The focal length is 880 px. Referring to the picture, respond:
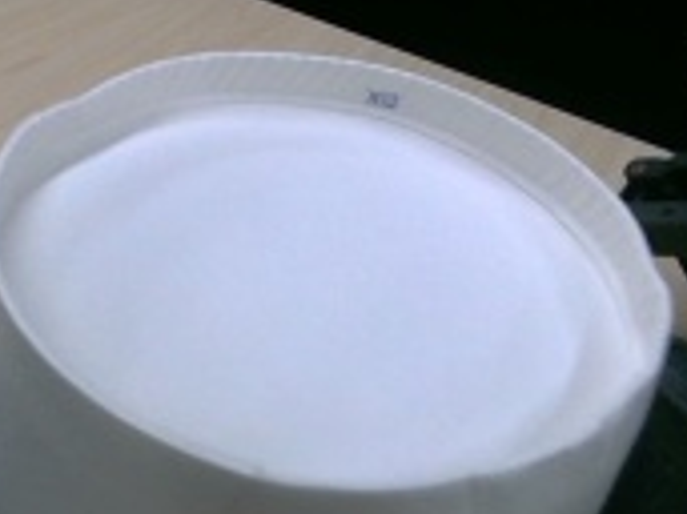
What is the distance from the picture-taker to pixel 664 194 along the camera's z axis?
0.339 meters

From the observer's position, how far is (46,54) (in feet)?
1.472

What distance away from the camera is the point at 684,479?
3.22 inches

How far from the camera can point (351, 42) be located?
52.4cm
